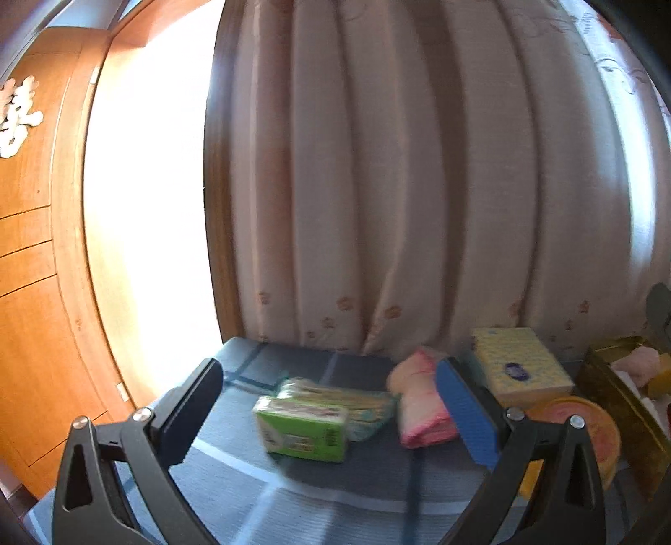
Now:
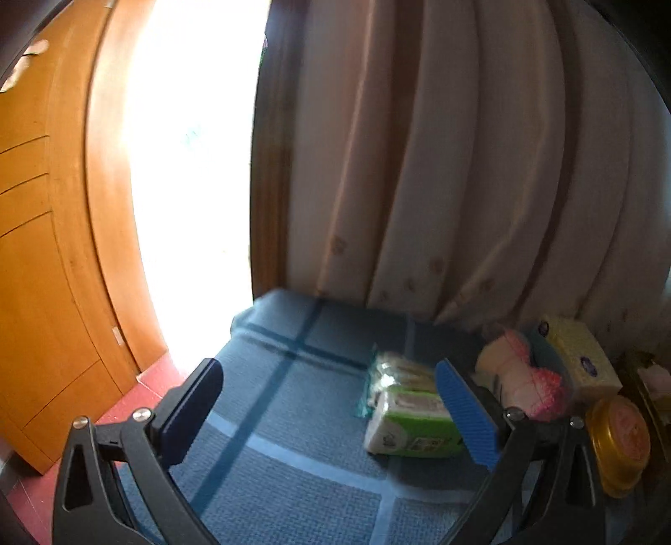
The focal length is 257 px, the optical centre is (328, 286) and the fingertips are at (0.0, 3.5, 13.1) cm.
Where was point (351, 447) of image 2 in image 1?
[254, 446]
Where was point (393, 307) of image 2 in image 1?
[320, 343]
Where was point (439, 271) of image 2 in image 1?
[350, 307]
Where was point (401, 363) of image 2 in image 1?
[303, 384]
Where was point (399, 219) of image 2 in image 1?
[301, 269]
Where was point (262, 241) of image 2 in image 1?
[222, 301]
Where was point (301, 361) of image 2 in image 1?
[234, 387]
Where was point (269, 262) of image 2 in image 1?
[229, 318]
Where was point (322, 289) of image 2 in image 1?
[263, 334]
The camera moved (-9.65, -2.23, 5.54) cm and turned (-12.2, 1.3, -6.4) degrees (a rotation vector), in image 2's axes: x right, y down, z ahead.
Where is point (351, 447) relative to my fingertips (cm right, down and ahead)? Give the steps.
In image 1: (254, 446)
Lens distortion: too large to triangulate
Depth ≈ 15.0 cm
Right of the camera ≈ 1.5 cm
Down from the camera ≈ 11.0 cm
Offset = (right, down, depth) − fingertips = (1.5, 11.0, 15.0) − (0.0, 3.5, 13.1) = (1.5, 7.5, 1.9) cm
Would closing now pinch that exact spot? no
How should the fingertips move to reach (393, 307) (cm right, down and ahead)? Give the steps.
In image 1: (320, 343)
Lens distortion: small
Without the rotation = (320, 343) rotated by (12.2, -1.3, 6.4) degrees = (311, 286)
Parallax in x = 311 − 393 = -82 px
Pixels from centre = 311 − 328 = -17 px
Depth = (focal length × move right − pixels from centre × move ahead) / parallax = (257 × (-9.65) − (-17) × 5.54) / (-82) = (-2480.05 − (-94.18)) / (-82) = -2385.87 / (-82) = 29.1 cm
Right of the camera = (x − centre x) × depth / focal length = (393 − 328) × 29.1 / 257 = 7.4 cm
Down from the camera = (y − centre y) × depth / focal length = (307 − 286) × 29.1 / 257 = 2.4 cm
Offset = (right, down, depth) − fingertips = (7.4, 2.4, 29.1) − (0.0, 3.5, 13.1) = (7.4, -1.1, 16.0) cm
Would closing now pinch that exact spot? no
